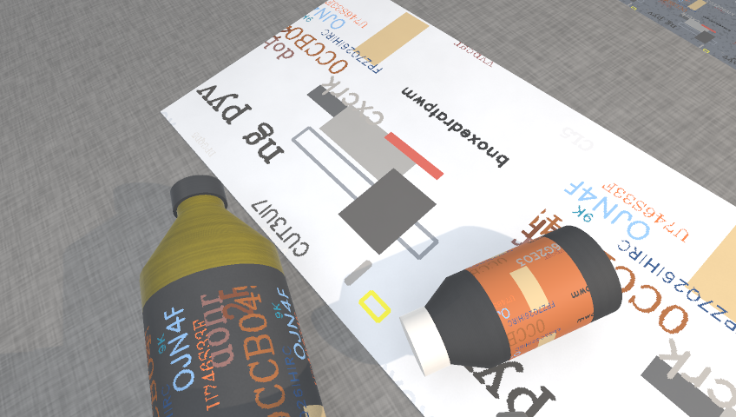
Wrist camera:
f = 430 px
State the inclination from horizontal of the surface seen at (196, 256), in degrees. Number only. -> 11
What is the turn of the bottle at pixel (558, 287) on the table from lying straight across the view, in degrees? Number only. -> 22
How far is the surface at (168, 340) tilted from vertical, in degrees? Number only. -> 70
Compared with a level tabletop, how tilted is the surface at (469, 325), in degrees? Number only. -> 33
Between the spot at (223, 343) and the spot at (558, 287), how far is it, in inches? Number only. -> 5.8
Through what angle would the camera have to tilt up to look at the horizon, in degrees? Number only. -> 60
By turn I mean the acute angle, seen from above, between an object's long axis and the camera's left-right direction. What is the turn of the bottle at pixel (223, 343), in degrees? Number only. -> 69
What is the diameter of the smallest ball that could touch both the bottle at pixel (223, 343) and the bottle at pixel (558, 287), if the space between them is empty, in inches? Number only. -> 1.9
